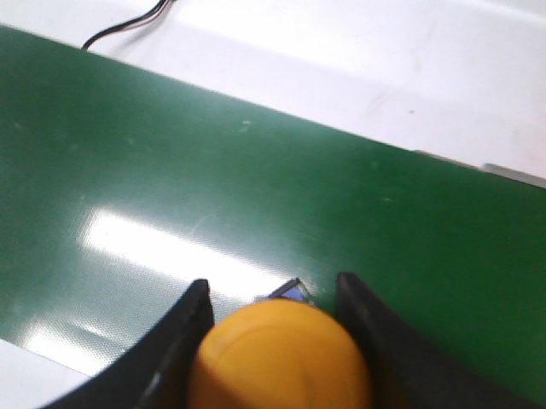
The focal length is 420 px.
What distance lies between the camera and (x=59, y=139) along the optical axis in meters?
0.218

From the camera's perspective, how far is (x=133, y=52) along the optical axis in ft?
1.021

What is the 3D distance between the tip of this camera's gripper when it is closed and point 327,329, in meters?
0.026

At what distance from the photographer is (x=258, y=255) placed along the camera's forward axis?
0.198 meters

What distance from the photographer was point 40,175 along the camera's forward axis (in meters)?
0.214

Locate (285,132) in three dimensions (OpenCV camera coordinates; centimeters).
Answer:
(0.8, -3.1, 21.1)

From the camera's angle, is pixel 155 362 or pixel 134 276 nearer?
pixel 155 362

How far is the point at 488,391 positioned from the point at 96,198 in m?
0.190

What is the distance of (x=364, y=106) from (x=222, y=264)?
15.7 cm

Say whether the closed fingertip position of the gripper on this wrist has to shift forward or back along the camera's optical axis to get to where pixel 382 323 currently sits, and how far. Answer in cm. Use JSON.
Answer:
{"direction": "back", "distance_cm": 2.9}

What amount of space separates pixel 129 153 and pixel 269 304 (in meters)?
0.144

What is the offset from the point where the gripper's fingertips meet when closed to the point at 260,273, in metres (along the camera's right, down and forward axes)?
(-0.007, 0.005, 0.079)

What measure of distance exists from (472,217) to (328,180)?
6.8 cm

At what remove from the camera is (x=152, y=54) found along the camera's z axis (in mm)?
310

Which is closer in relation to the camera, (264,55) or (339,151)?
(339,151)

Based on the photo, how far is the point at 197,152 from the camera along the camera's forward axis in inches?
8.34

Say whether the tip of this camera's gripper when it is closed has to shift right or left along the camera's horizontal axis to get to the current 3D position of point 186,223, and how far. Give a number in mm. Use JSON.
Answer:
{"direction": "left", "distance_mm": 44}

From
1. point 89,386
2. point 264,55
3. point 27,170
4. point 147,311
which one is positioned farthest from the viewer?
point 264,55

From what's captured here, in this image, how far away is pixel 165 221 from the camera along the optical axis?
20.4cm

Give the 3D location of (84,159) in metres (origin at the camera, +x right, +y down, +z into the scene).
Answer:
(-0.094, -0.018, 0.214)

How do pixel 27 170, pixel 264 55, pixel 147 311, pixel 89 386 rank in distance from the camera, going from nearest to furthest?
pixel 89 386 → pixel 147 311 → pixel 27 170 → pixel 264 55

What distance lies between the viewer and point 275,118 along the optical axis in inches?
8.39

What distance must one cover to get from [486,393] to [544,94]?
0.286 metres

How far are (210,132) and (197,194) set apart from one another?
0.108 ft

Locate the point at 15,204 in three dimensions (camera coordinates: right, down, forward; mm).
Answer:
(-127, 5, 211)

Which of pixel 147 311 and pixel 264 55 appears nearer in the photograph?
pixel 147 311

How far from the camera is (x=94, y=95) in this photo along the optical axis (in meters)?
0.222
